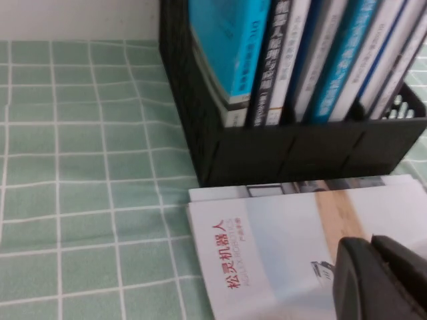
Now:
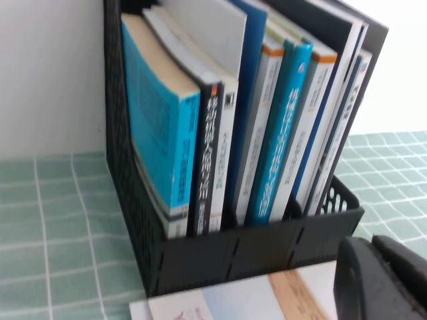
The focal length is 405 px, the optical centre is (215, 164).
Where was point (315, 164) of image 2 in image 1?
[389, 64]
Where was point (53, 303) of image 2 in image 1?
[110, 178]
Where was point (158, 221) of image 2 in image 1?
[215, 110]
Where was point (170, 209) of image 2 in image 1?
[230, 96]
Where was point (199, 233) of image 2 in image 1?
[256, 125]
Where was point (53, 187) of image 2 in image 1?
[108, 71]
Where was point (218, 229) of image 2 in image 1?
[276, 123]
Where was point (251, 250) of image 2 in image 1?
[305, 149]
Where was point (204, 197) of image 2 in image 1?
[266, 88]
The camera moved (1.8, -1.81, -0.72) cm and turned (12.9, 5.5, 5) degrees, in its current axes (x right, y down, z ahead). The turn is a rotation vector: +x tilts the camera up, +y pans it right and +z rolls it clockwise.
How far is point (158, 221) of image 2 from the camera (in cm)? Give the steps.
Match in image 1: (215, 110)
Lens distortion: small
With the camera's turn undone = (215, 110) rotated by (-12.9, -5.5, -5) degrees = (175, 203)
Parallax in y = 203 − 221 = -18 px
Pixels from centre = 203 − 164 = 39 px
Depth = (focal length × move down − pixels from centre × move ahead) / parallax = (405 × (-1.81) − 39 × (-0.72)) / (-18) = (-733.05 − (-28.08)) / (-18) = -704.97 / (-18) = 39.2 cm
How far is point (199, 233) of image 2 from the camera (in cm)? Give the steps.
Match in image 1: (256, 125)
Lens distortion: small
With the camera's turn undone = (256, 125) rotated by (-12.9, -5.5, -5) degrees = (217, 215)
Parallax in x = 217 − 199 = 18 px
Pixels from centre = 217 − 215 = 2 px
Depth = (focal length × move right − pixels from centre × move ahead) / parallax = (405 × 1.8 − 2 × (-0.72)) / 18 = (729 − (-1.44)) / 18 = 730.44 / 18 = 40.6 cm
